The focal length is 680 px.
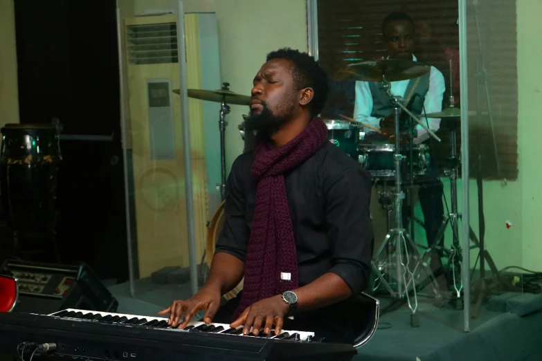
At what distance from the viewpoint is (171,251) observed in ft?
14.3

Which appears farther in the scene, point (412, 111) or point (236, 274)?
point (412, 111)

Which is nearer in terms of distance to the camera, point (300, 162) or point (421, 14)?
point (300, 162)

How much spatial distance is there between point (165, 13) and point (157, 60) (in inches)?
12.1

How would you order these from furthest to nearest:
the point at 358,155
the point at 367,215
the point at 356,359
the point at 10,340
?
the point at 358,155 > the point at 356,359 > the point at 367,215 > the point at 10,340

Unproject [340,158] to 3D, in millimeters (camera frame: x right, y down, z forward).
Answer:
(215, -68, 2109)

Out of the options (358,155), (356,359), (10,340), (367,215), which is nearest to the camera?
(10,340)

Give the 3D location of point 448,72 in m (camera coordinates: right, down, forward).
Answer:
(1.03, -0.63, 3.92)

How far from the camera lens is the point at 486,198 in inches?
139

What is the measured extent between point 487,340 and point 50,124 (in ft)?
9.29

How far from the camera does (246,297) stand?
7.02 feet

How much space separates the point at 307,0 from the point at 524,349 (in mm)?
2524

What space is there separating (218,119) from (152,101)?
1.41 feet

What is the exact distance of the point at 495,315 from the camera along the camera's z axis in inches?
137

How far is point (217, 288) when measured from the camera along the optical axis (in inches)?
81.8

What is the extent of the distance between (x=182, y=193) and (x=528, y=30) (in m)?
2.30

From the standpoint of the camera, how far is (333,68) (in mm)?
4488

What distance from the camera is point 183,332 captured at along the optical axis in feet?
5.09

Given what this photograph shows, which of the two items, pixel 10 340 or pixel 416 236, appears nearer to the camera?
pixel 10 340

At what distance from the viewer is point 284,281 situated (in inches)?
82.3

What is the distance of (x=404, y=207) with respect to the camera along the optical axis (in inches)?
154

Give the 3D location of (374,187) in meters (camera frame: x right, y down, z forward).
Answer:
(0.62, 0.04, 4.05)

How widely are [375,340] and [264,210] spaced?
4.71 feet
